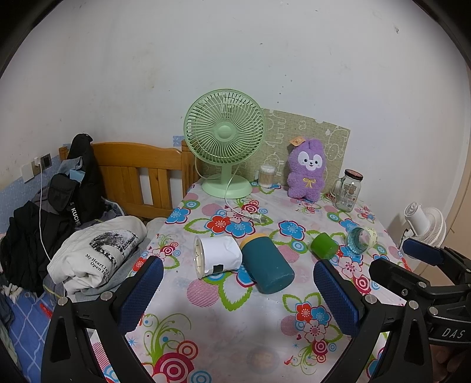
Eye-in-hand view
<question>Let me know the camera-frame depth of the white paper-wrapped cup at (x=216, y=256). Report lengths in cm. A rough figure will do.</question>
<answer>Estimated at 29cm.</answer>
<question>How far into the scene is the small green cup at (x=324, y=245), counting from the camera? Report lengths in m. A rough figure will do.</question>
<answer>Roughly 0.35m from the viewpoint.</answer>
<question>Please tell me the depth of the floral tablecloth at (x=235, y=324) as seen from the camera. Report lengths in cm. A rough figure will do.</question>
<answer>Looks like 24cm.</answer>
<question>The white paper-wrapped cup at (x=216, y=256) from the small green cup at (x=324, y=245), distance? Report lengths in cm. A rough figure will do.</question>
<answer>That's roughly 23cm.</answer>
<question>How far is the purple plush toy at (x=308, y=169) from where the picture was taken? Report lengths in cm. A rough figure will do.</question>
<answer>Approximately 58cm.</answer>
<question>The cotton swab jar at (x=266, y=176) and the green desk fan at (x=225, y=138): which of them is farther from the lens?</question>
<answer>The more distant is the cotton swab jar.</answer>
